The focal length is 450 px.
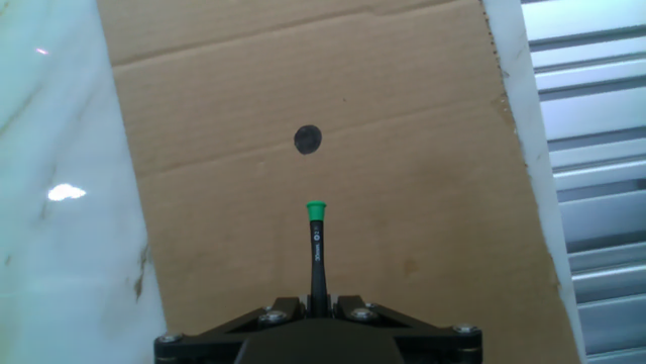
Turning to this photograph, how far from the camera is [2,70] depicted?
0.357 metres

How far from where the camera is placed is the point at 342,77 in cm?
35.0

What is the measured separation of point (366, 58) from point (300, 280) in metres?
0.176

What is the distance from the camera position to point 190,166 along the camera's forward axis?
0.347 meters

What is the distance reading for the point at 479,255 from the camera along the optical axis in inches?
13.50

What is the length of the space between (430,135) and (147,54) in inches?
8.88

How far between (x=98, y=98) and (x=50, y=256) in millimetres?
125

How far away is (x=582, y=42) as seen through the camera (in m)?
0.361

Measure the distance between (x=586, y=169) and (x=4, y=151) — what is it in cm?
45.1

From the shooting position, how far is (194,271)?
0.343 meters

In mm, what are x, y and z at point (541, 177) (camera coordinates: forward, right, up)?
(352, 166, 0)

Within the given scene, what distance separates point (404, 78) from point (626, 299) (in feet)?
0.787

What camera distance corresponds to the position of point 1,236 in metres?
0.349

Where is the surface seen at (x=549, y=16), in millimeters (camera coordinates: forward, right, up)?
(361, 176, 127)

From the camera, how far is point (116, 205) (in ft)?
1.150

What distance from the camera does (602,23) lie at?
1.187 feet

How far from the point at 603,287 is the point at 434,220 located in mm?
140

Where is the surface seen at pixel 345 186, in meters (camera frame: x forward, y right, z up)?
(0.345, 0.015, -0.007)
